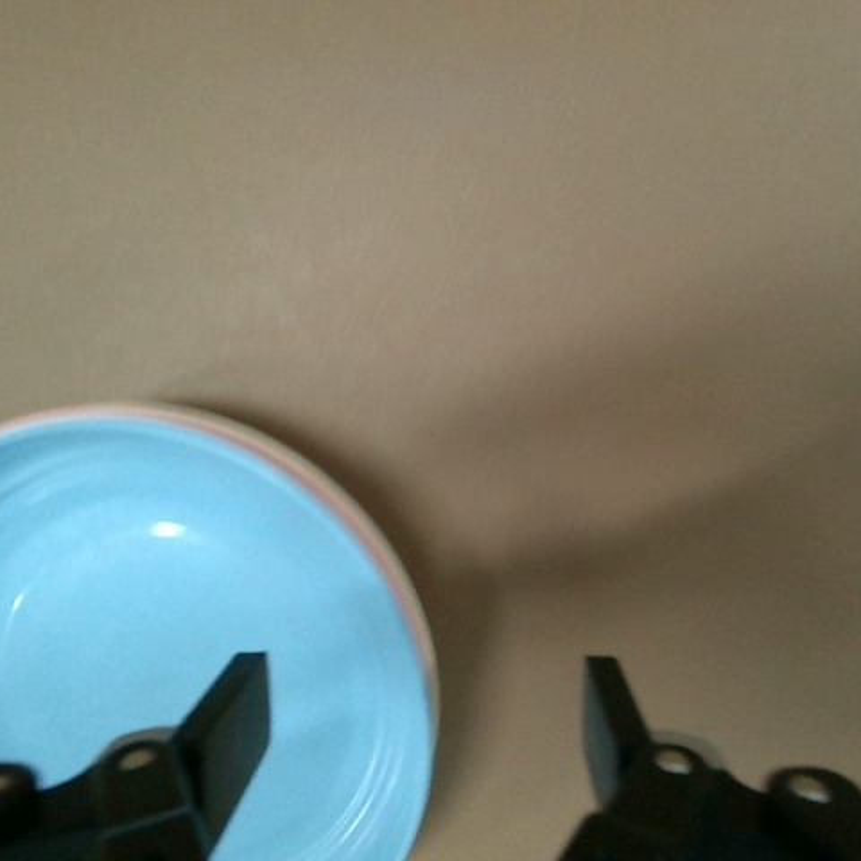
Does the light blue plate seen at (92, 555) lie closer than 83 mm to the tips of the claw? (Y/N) N.
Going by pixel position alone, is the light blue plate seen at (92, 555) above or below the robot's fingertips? Above.
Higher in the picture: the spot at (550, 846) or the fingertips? The fingertips.
